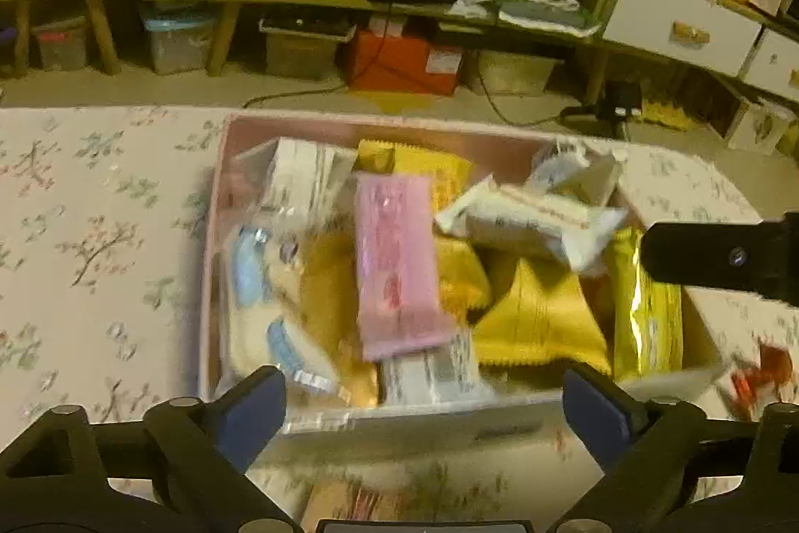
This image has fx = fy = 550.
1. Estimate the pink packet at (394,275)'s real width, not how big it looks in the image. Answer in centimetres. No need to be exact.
3 cm.
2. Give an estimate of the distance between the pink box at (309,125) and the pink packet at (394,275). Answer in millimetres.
137 mm.
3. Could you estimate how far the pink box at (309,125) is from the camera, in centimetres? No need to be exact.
32 cm.
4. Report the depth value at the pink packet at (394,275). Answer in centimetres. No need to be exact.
23 cm.
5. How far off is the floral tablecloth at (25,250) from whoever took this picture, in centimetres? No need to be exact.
25 cm.
